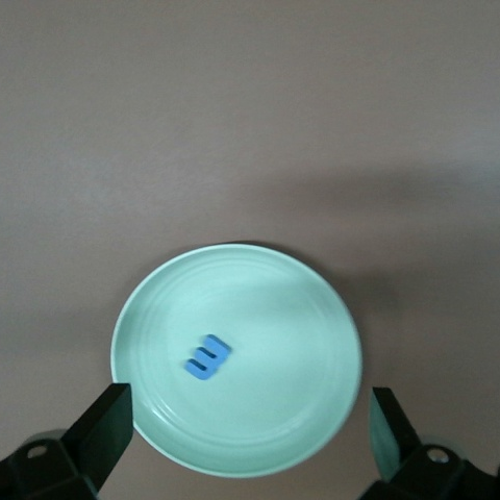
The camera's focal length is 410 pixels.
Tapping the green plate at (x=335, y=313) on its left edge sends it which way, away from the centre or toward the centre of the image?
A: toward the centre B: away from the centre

B

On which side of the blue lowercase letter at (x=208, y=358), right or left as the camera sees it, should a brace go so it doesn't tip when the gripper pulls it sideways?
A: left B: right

B

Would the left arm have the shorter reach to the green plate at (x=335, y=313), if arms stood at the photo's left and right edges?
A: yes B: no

B

